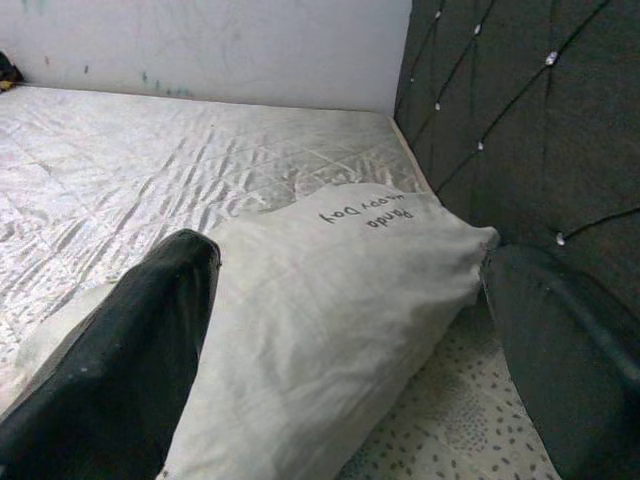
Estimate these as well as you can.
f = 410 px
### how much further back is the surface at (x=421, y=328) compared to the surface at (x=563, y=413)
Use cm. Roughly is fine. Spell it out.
Thirty-eight centimetres.

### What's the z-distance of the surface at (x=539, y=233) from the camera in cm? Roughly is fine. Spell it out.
Fifty-five centimetres.

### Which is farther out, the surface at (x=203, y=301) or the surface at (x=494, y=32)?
The surface at (x=494, y=32).

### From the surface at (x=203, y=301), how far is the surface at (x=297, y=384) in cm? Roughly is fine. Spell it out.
Twenty-eight centimetres.

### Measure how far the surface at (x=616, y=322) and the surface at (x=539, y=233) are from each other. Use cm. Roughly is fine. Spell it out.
Fifty-five centimetres.

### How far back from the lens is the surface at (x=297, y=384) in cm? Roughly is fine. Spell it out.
Thirty-five centimetres.

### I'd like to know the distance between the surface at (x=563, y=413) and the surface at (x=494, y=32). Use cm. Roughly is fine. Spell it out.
Seventy-eight centimetres.

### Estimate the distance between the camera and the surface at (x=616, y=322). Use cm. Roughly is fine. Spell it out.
Six centimetres.

